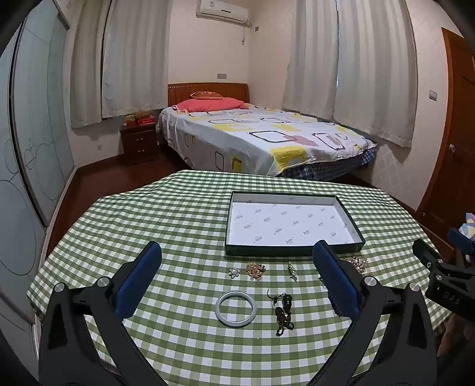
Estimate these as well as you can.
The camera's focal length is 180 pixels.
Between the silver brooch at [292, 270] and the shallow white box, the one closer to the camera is the silver brooch.
